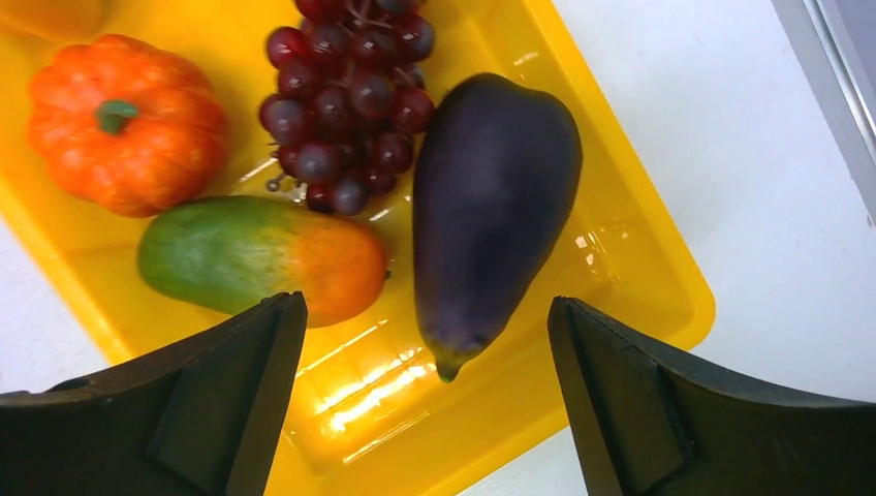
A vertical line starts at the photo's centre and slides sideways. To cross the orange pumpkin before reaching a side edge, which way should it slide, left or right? left
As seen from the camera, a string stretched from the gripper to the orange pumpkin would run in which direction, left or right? left
